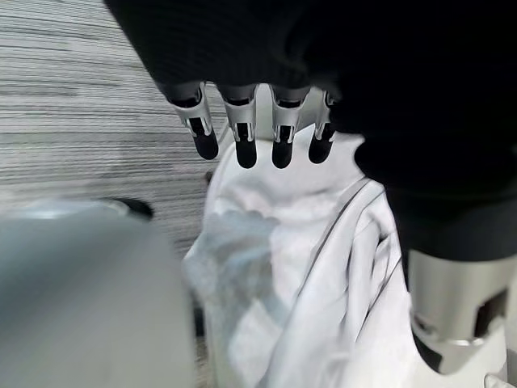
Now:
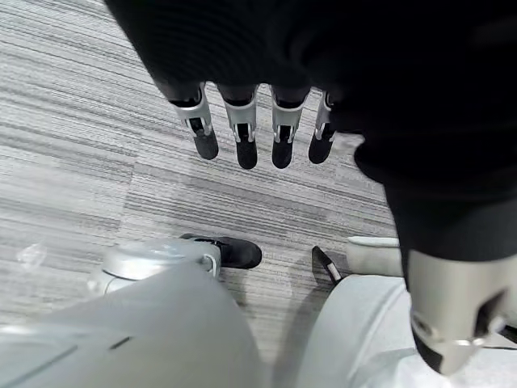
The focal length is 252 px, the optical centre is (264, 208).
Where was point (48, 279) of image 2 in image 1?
out of view
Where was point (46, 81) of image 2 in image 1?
out of view
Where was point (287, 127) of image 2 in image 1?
on the gripper
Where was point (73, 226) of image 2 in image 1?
out of view
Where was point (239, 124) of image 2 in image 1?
on the gripper
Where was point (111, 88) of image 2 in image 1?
out of view
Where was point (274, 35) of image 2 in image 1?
on the gripper
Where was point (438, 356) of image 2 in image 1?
on the gripper
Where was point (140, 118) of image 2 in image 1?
out of view
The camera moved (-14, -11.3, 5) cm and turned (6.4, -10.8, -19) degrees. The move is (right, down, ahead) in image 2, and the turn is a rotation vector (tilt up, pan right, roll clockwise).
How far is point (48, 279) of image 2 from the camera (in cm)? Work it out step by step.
Match in image 1: out of view, so can't triangulate
Depth by eye ≈ 48.6 cm
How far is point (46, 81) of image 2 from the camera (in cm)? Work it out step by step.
Match in image 1: out of view, so can't triangulate
Depth by eye ≈ 48.9 cm
